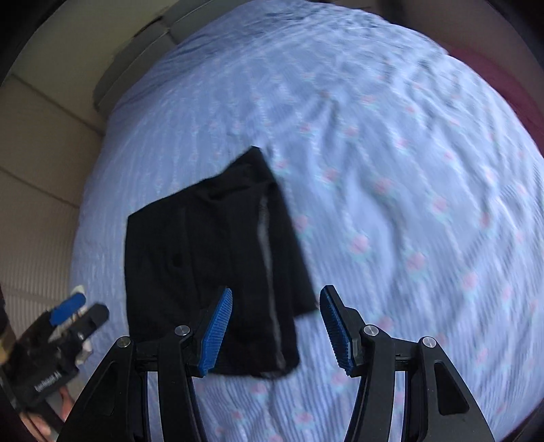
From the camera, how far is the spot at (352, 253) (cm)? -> 19.1
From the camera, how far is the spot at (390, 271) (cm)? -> 17.2
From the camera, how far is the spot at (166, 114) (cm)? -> 48.3
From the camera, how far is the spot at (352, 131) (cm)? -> 22.2
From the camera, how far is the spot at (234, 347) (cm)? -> 20.9
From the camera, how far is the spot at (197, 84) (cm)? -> 47.1
